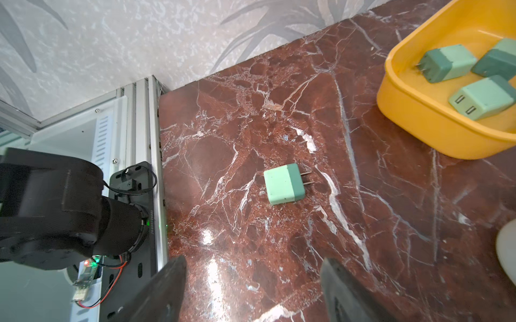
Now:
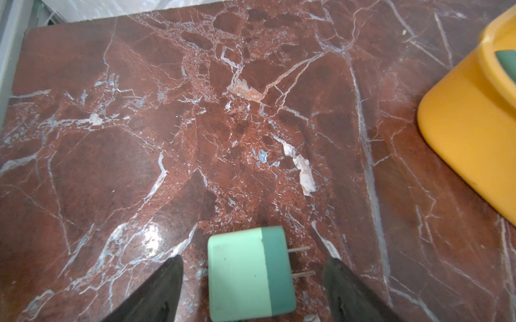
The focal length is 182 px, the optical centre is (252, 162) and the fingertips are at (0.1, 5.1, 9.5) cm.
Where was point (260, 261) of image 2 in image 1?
[286, 175]
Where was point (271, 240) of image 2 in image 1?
[291, 167]
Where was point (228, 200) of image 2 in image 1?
[270, 160]
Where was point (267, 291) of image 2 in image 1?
[291, 186]
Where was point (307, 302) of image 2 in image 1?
[314, 200]
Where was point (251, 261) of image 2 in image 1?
[283, 176]
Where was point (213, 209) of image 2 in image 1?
[263, 165]
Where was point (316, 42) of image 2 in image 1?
[312, 69]
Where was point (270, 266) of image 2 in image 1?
[291, 177]
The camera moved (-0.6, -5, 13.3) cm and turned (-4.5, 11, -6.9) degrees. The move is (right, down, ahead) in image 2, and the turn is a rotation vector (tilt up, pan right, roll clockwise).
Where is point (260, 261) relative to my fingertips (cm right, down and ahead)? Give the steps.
Match in image 1: (286, 175)
Lens distortion: small
Without the rotation = (286, 175) rotated by (4.5, -11, 6.9) degrees = (250, 162)
Parallax in y = 162 − 261 = -99 px
Pixels from centre = 162 − 162 = 0 px
Depth = (focal length × move down − pixels from centre × move ahead) / parallax = (182 × (-5) − 0 × 13.3) / (-99) = (-910 − 0) / (-99) = -910 / (-99) = 9.2 cm
Right of the camera ≈ 0.4 cm
Down from the camera ≈ 4.7 cm
Offset = (right, down, depth) − fingertips = (0.4, 4.7, 9.2) − (0.1, 5.1, 9.5) = (0.3, -0.4, -0.3) cm
Between the fingers? yes
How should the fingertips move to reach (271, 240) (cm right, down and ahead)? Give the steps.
Match in image 1: (291, 167)
Lens distortion: small
Without the rotation = (291, 167) rotated by (4.5, -11, 6.9) degrees = (256, 155)
Parallax in y = 155 − 240 = -85 px
Pixels from centre = 155 − 162 = -7 px
Depth = (focal length × move down − pixels from centre × move ahead) / parallax = (182 × (-5) − (-7) × 13.3) / (-85) = (-910 − (-93.1)) / (-85) = -816.9 / (-85) = 9.6 cm
Right of the camera ≈ 1.1 cm
Down from the camera ≈ 3.8 cm
Offset = (right, down, depth) − fingertips = (1.1, 3.8, 9.6) − (0.1, 5.1, 9.5) = (1.0, -1.3, 0.1) cm
Between the fingers? maybe
